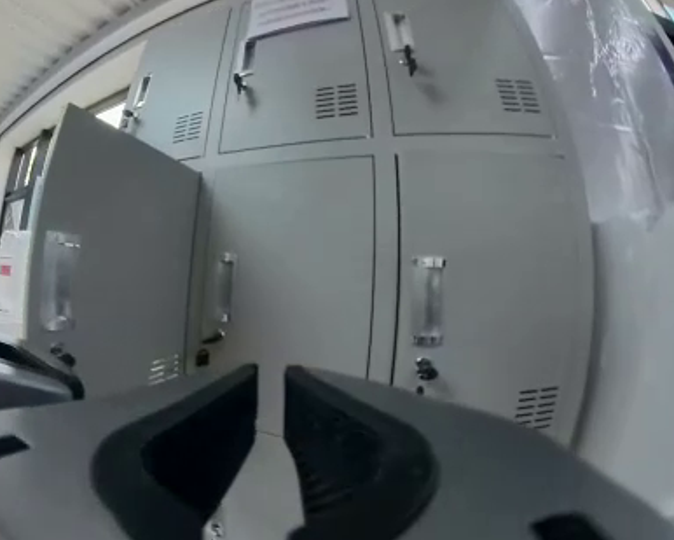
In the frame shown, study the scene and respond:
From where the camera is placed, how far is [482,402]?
1.096 ft

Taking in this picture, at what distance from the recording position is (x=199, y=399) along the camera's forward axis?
73mm

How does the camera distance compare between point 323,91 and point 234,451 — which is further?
point 323,91

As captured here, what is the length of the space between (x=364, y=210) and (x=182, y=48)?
593 mm

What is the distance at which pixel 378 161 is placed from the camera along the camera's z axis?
36.3 centimetres

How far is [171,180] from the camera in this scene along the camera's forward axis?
333mm

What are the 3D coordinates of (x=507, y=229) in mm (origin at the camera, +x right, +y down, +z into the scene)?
(231, -48, 339)

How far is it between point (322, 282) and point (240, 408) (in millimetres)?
276

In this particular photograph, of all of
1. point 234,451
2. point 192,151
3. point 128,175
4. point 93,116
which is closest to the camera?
point 234,451

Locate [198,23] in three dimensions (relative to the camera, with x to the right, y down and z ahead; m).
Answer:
(-0.309, -0.608, 0.417)

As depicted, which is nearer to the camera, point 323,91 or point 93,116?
point 93,116

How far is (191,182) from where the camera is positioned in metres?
0.377

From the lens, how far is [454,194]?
349 mm

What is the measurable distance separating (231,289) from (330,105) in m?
0.333

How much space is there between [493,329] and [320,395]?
0.326 m

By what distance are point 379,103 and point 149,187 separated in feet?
1.211

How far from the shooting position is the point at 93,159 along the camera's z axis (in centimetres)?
19.9

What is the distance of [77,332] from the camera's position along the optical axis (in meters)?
0.205

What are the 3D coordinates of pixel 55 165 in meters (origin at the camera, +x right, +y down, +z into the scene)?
(-0.281, -0.101, 0.156)

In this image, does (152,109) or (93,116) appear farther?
(152,109)

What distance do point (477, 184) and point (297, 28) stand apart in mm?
433

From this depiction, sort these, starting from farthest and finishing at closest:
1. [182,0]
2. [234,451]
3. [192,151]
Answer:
1. [182,0]
2. [192,151]
3. [234,451]

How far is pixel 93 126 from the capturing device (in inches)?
7.43
